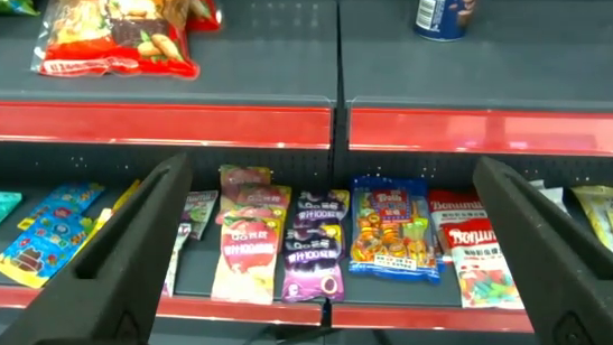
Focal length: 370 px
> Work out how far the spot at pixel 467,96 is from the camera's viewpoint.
0.352 metres
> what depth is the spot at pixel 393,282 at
0.646 metres
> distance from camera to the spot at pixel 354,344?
0.945 metres
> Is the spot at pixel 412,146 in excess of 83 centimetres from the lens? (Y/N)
N
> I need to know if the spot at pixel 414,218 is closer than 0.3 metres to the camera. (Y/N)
N
